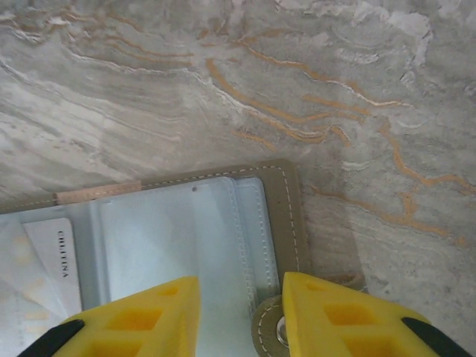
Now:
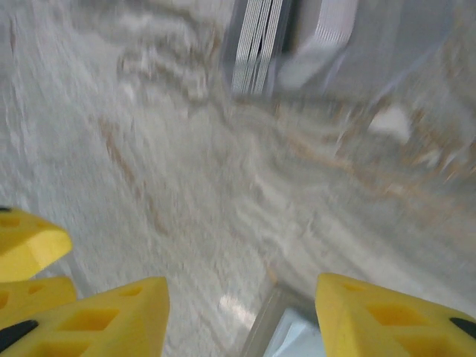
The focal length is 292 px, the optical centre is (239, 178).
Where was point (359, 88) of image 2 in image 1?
out of view
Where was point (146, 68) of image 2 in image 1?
out of view
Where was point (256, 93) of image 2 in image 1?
out of view
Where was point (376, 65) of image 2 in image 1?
out of view
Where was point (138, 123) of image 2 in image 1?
out of view
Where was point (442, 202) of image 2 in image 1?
[96, 14]
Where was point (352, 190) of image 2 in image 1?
[20, 43]
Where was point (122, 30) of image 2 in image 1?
out of view
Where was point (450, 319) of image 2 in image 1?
on the gripper
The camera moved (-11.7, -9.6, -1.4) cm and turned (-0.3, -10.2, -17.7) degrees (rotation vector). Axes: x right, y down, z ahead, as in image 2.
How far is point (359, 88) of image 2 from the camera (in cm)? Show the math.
In image 1: out of view, so can't triangulate
Estimated depth ~ 16.8 cm
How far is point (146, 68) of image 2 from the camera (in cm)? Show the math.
In image 1: out of view, so can't triangulate
Estimated depth ~ 24.0 cm
